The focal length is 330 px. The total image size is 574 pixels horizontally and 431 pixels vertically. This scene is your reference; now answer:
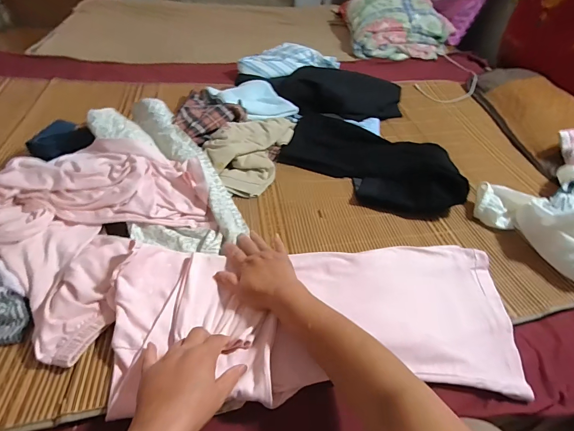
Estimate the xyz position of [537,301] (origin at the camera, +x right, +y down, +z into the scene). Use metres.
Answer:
(0.436, 0.150, 0.523)

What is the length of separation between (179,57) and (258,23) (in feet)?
1.872

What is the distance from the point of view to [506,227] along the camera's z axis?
26.15 inches

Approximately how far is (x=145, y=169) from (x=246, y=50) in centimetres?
105.8

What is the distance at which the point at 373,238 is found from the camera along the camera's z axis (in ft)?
2.213

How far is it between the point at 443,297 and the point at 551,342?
0.573ft

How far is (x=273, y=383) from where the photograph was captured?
17.38 inches

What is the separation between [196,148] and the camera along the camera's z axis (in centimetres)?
77.1

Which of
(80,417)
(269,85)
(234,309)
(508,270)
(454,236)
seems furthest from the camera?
(269,85)

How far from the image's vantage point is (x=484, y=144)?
946 millimetres

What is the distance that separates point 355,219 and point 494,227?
0.298 metres

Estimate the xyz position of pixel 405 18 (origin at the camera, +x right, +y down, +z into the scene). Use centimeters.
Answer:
(50.3, -82.8, 133.4)

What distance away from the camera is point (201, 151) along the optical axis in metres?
0.764

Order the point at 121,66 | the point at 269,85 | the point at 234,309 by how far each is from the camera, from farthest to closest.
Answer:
1. the point at 121,66
2. the point at 269,85
3. the point at 234,309

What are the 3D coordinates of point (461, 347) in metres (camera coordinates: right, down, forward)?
(0.267, 0.201, 0.472)

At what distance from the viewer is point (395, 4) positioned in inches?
55.20

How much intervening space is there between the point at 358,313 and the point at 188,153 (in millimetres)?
494

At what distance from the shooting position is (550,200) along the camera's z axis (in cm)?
59.4

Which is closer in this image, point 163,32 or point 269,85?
point 269,85

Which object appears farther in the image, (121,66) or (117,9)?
(117,9)

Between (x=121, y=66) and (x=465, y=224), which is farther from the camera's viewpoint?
(x=121, y=66)

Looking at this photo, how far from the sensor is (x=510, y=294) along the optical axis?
1.786 ft

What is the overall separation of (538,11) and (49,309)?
1.722 metres
